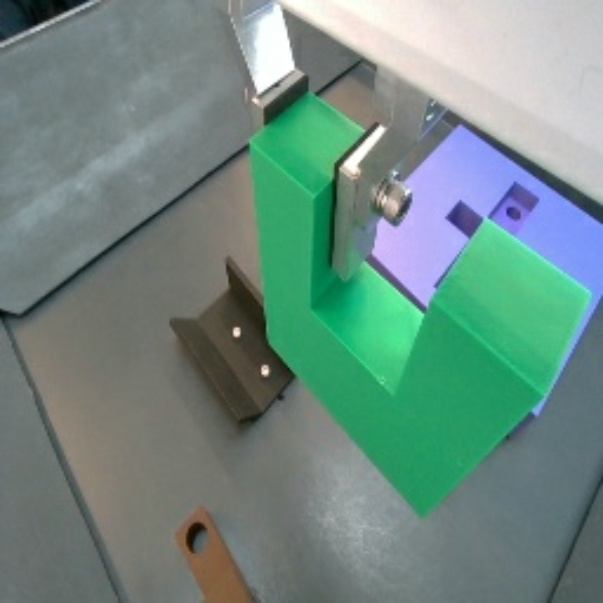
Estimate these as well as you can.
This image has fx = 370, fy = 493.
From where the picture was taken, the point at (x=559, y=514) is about 354 millimetres away.
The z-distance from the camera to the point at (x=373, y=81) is 657 millimetres.
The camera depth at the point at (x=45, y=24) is 422 millimetres.
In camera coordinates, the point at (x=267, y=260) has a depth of 154 millimetres.
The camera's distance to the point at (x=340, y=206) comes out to 119 millimetres.
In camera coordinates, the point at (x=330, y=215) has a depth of 124 millimetres.
